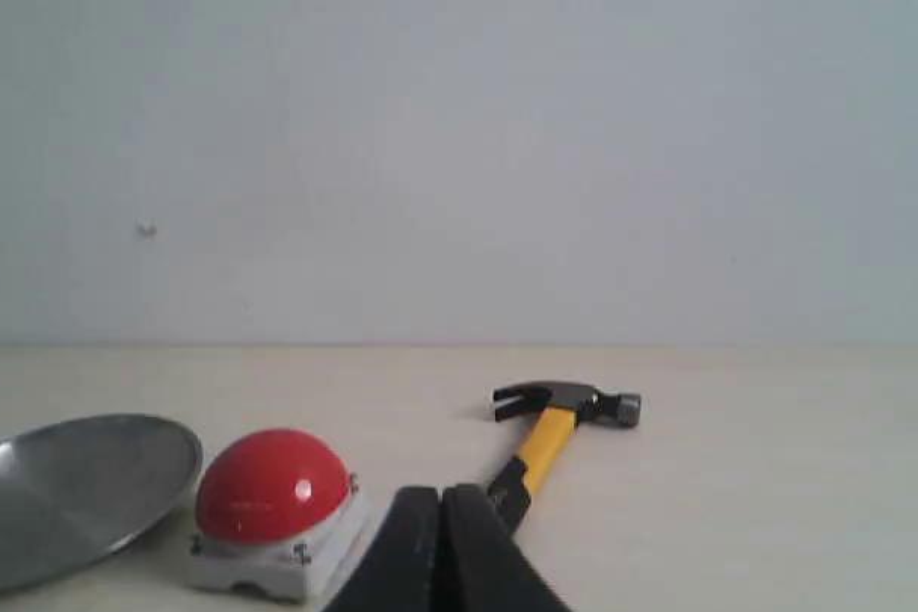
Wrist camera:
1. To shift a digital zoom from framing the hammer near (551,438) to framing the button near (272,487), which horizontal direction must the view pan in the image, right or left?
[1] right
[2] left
[2]
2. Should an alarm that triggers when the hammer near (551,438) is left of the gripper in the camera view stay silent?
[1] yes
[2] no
[1]
